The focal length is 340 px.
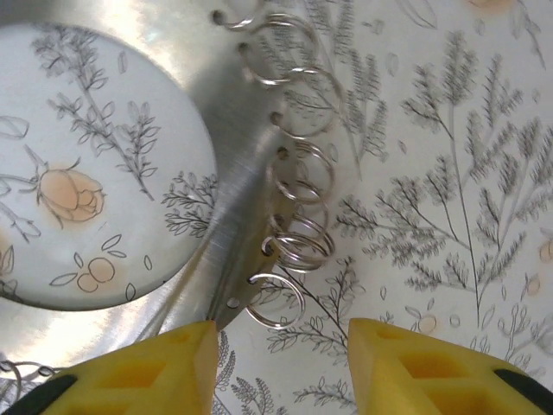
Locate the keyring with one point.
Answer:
(270, 237)

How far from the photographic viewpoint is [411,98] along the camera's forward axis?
121mm

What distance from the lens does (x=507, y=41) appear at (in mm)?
124

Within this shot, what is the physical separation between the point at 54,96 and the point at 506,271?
0.184m

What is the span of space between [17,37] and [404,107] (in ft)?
0.401

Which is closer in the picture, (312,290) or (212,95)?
(212,95)

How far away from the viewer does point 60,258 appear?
10.8 cm

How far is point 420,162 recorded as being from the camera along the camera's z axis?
0.418ft

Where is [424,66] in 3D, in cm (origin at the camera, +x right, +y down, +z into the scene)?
(5.2, -5.0, 12.0)

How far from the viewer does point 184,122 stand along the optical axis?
107mm

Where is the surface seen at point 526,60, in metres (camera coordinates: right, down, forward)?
(0.095, -0.056, 0.128)

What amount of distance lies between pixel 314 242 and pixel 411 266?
1.71 inches

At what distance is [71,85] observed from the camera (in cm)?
9.8

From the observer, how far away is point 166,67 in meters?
0.103

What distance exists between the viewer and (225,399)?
13.2 cm

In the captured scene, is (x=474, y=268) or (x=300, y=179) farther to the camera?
(x=474, y=268)
